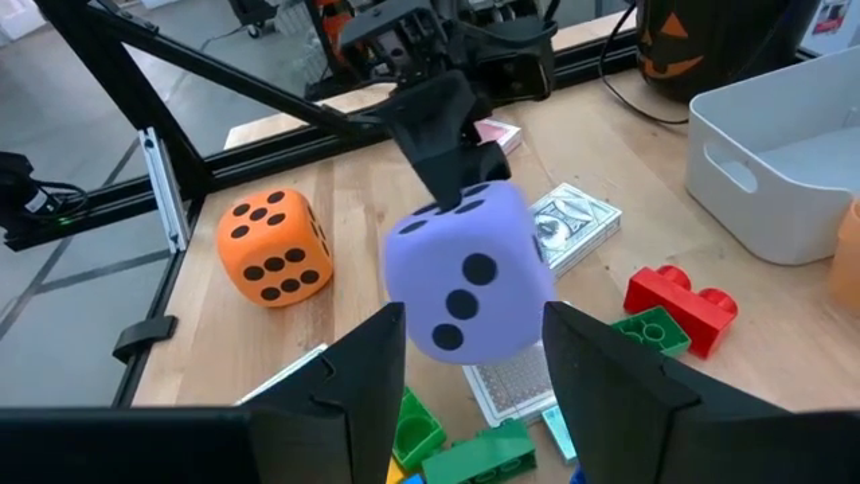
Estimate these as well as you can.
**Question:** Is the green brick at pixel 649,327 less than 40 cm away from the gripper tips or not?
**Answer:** Yes.

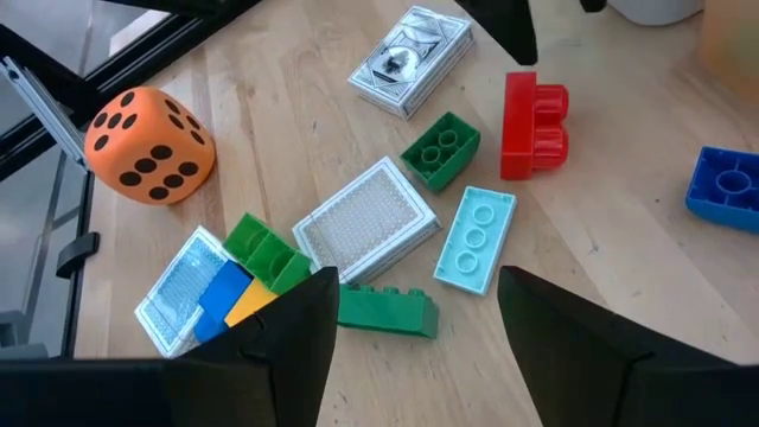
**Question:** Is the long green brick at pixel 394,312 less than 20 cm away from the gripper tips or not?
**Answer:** Yes.

